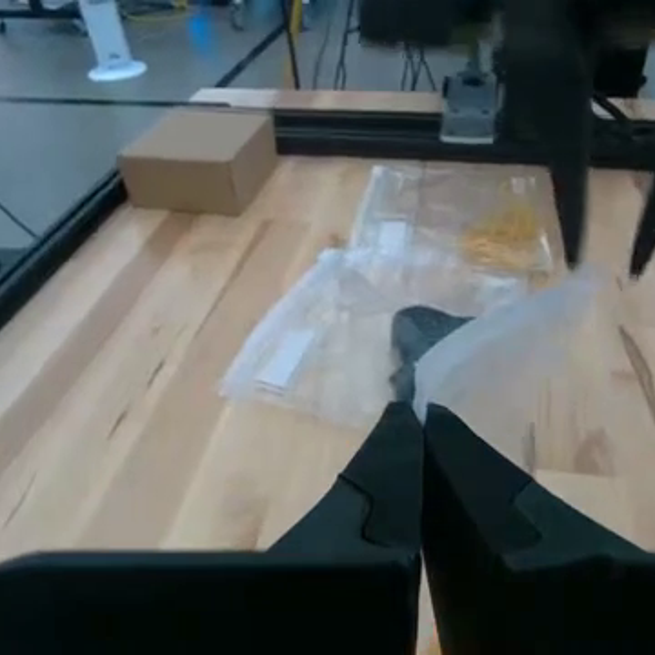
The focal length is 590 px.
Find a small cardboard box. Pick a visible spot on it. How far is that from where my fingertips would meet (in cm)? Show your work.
Where the fingertips would meet: pixel (419, 436), depth ≈ 11.0 cm
Small cardboard box: pixel (197, 166), depth ≈ 48.9 cm
Ahead = object depth − fingertip depth = 48.9 − 11.0 = 37.9 cm
Right of the fingertips ≈ -15.0 cm
Down from the fingertips ≈ -15.8 cm
Total distance = √(ahead² + right² + down²) = √(37.9² + (-15.0)² + (-15.8)²) = 43.7 cm
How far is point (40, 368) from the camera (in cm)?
37.8
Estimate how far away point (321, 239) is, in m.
0.481
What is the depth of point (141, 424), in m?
0.339
